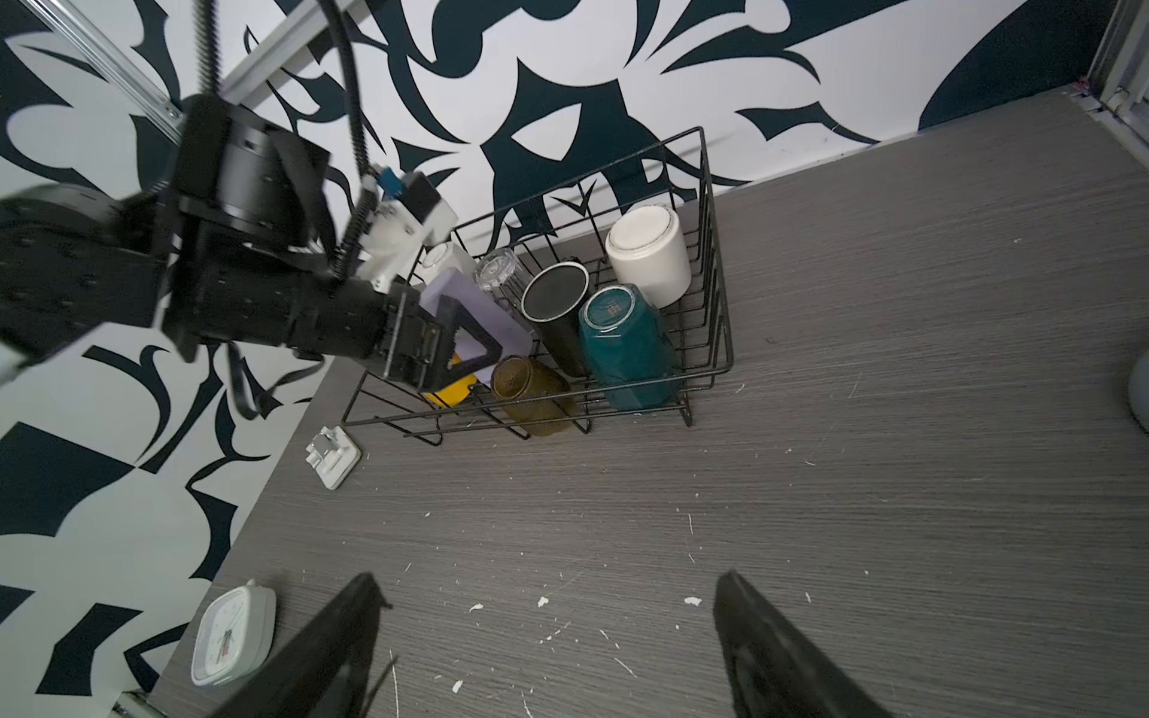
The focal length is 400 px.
Quick check: the teal mug @ (628,350) wider than 5.8 cm? Write 1 for yes and 0 for no.

1

Which is nearer to us in this shot, the black mug @ (556,292) or the teal mug @ (628,350)?

teal mug

Could you tell me how far apart the black mug @ (556,292) and the teal mug @ (628,350) really are, in cm? Roughly is fine. Just the number.

12

What would a ruler say the teal mug @ (628,350) is, lengthwise, in cm? Roughly is fine. Just the number.

12

